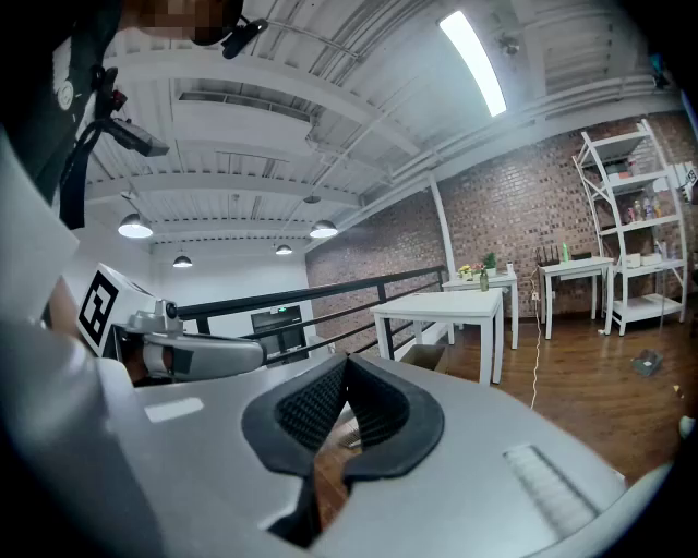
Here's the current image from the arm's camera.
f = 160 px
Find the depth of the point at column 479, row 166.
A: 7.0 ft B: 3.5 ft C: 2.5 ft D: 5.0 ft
D
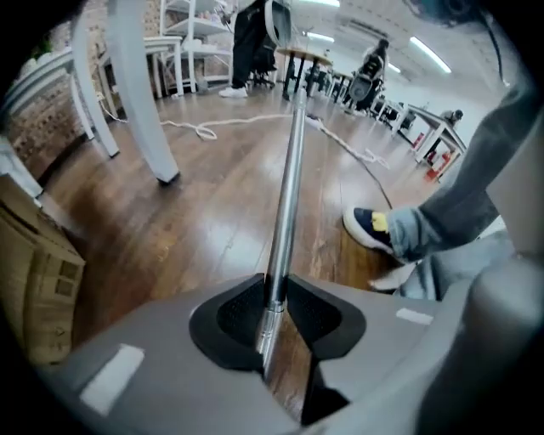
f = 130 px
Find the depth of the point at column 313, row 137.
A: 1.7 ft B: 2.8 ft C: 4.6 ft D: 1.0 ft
A
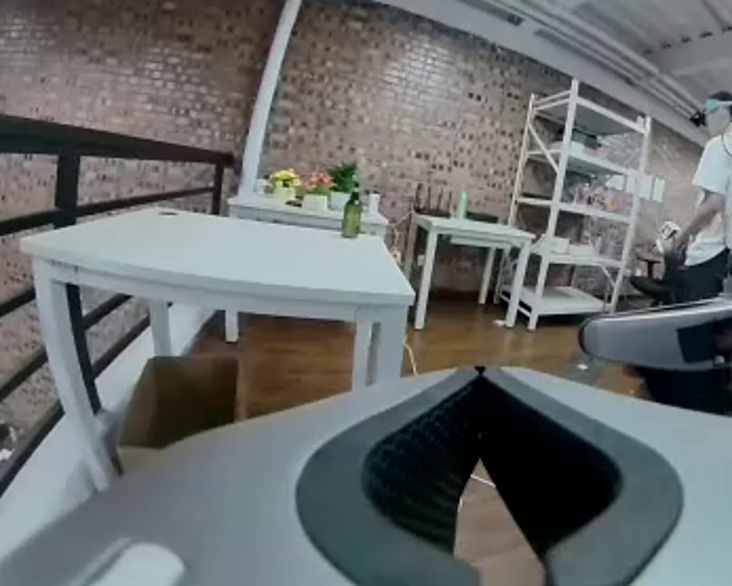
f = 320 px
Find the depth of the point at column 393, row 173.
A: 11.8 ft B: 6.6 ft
B
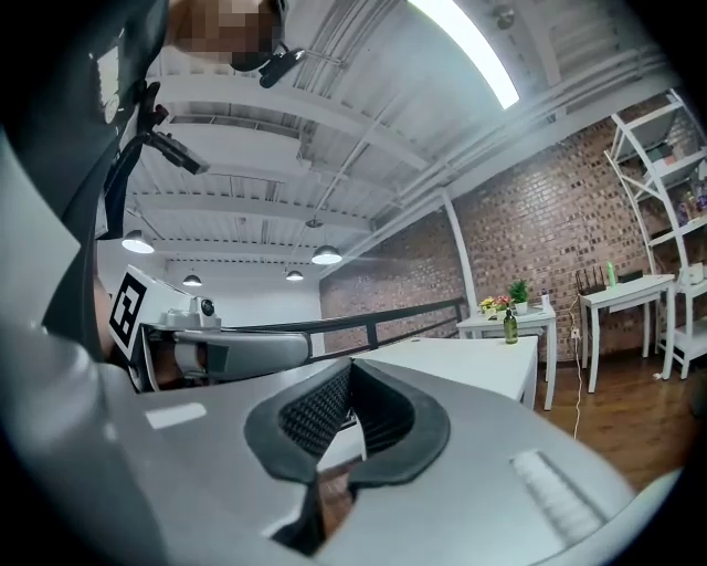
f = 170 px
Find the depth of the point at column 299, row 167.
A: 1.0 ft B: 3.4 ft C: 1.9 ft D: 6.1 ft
D
